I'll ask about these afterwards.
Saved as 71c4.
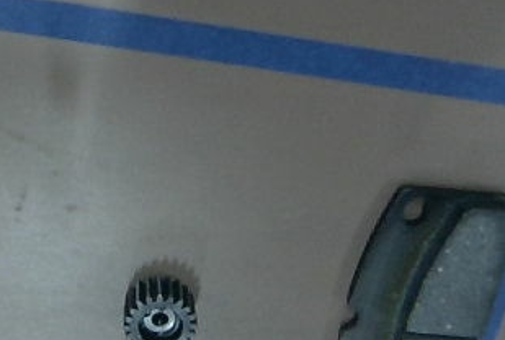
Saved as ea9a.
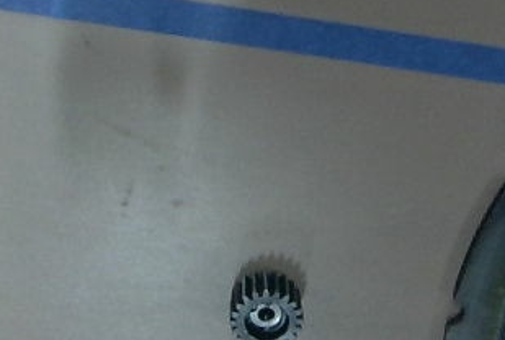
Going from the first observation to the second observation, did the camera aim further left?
Yes
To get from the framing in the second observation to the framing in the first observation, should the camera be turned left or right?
Right
